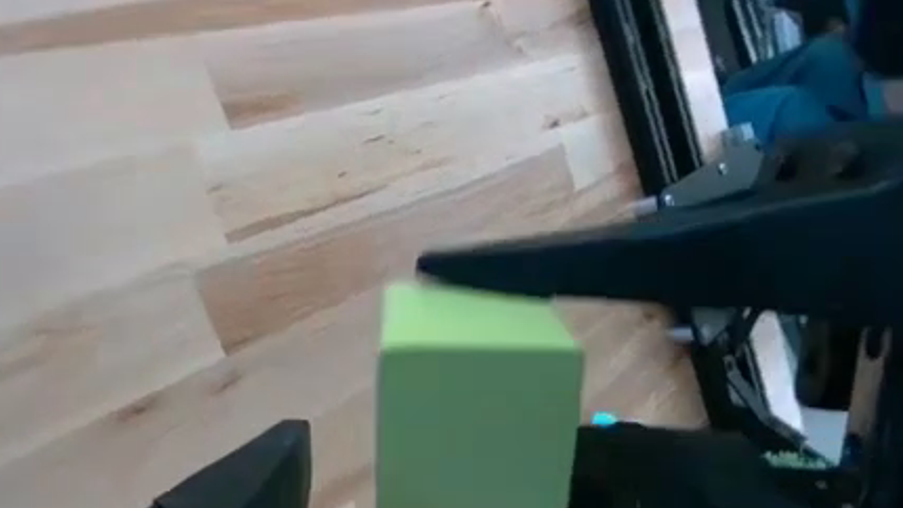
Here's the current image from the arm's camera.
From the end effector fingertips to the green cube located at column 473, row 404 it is 0.009 metres.
